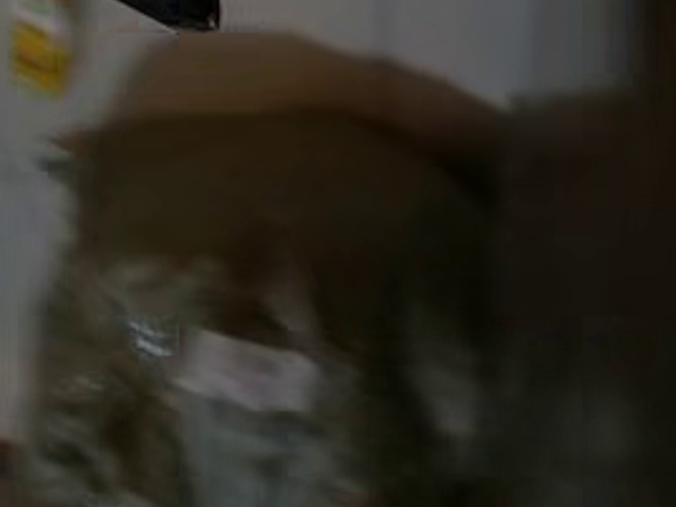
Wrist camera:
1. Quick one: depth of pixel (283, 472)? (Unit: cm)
103.3 cm
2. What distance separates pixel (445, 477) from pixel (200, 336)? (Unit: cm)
30.5 cm
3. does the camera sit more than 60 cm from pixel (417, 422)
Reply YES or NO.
YES
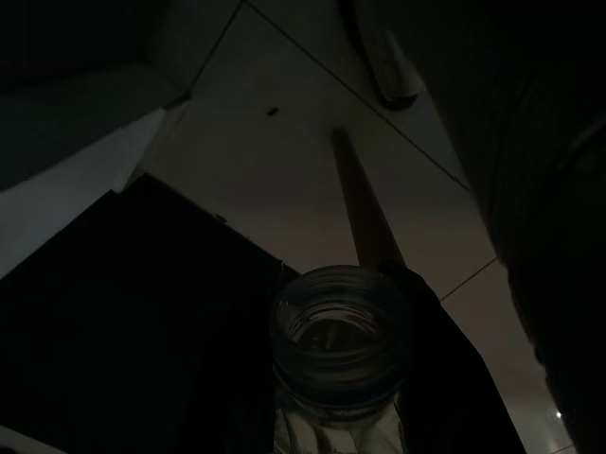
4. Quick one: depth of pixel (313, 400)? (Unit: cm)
7.6 cm
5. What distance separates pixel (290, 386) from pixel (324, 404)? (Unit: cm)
0.8 cm
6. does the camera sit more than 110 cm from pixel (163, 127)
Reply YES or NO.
NO
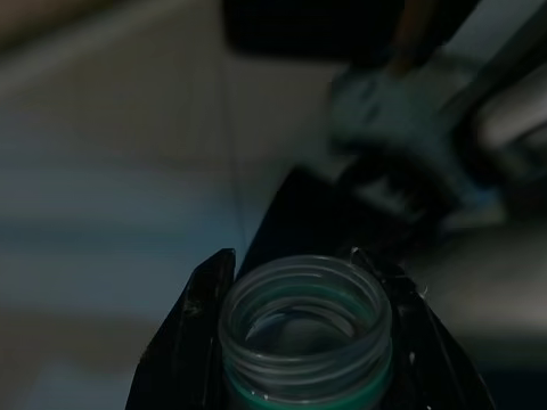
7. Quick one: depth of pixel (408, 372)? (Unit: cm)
7.4 cm
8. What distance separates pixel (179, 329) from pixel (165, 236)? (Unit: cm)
82.3 cm
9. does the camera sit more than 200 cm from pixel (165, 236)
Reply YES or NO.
NO
